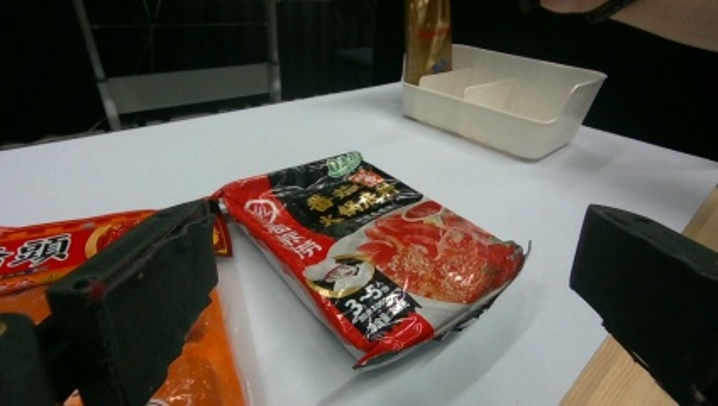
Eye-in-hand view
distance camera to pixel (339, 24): 246 cm
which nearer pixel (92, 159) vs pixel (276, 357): Pixel (276, 357)
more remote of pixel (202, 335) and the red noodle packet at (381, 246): The red noodle packet at (381, 246)
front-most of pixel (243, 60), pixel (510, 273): Pixel (510, 273)
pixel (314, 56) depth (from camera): 247 cm
